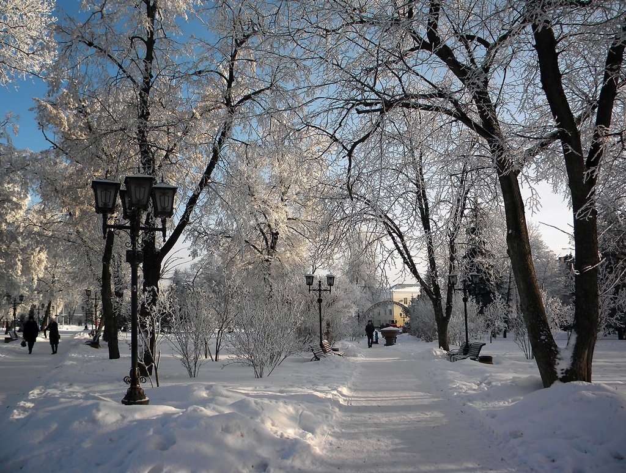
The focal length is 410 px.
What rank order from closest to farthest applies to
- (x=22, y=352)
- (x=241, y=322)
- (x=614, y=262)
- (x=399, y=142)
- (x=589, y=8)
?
(x=589, y=8)
(x=399, y=142)
(x=241, y=322)
(x=22, y=352)
(x=614, y=262)

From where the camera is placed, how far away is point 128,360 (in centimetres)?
1438

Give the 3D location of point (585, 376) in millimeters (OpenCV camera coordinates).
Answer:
(4046, 2075, 6121)

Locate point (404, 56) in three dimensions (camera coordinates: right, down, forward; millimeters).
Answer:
(1405, -2768, 6336)

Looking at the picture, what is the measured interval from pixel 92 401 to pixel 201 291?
773 centimetres

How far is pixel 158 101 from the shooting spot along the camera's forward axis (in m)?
11.1

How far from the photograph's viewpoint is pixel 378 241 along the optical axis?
874 cm

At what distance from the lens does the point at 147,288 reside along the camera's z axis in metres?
10.0

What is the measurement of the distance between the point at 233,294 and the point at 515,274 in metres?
9.44

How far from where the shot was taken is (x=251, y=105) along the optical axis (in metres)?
10.7

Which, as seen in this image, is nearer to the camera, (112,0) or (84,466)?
(84,466)

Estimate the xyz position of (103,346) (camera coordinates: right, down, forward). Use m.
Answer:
(-12.37, 6.46, 24.27)

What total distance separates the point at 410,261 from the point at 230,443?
1290 centimetres

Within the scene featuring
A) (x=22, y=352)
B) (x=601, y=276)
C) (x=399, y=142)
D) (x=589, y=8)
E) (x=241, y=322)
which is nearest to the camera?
(x=589, y=8)

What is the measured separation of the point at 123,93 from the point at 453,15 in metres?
9.06

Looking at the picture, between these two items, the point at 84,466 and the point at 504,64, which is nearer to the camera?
the point at 84,466

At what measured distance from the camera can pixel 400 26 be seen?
5391mm

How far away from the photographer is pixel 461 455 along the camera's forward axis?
186 inches

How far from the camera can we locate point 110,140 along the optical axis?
11719 millimetres

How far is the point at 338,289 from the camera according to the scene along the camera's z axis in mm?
32406

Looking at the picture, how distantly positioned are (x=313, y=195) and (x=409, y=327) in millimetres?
49932

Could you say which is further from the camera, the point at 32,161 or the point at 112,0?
the point at 32,161

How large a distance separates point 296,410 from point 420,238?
11.6 feet
